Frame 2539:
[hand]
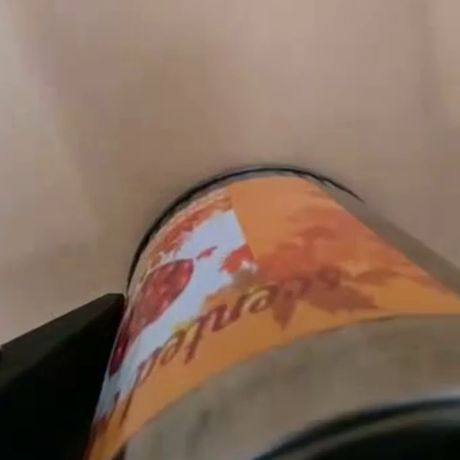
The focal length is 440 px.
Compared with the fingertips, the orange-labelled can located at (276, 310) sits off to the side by 0.006 m left.
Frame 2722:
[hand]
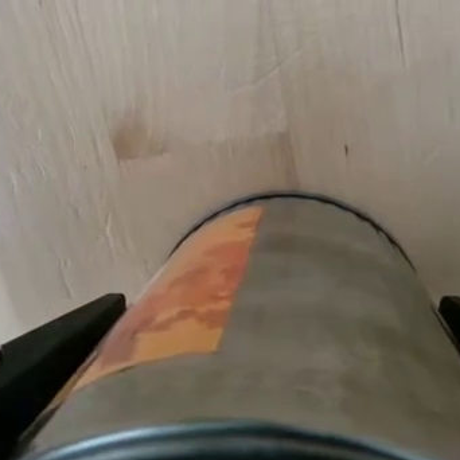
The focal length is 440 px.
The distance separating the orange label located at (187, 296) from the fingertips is 0.041 m.
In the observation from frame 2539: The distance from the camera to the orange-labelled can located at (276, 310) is 0.062 m.
